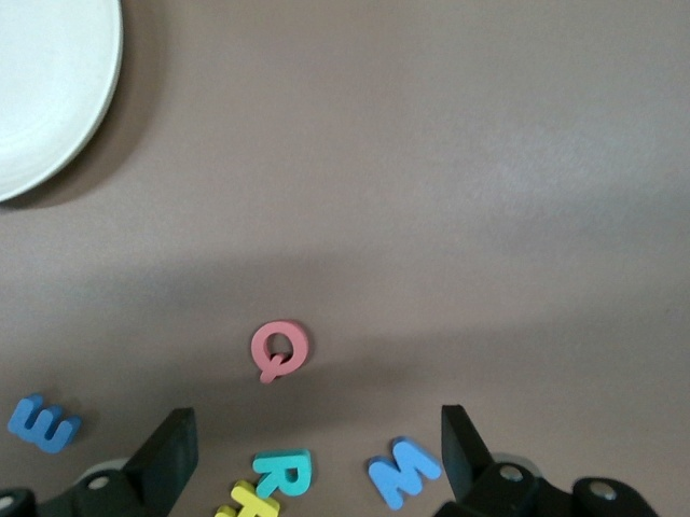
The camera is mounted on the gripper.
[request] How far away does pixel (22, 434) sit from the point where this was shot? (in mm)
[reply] The depth is 251mm.
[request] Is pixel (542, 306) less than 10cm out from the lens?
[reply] No
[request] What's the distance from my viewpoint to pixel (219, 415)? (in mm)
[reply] I'd estimate 256mm.
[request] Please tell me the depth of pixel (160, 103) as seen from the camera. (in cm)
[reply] Depth: 24.6cm.
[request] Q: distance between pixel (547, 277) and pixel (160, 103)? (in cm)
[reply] roughly 25.0cm
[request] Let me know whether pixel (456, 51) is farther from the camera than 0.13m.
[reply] Yes
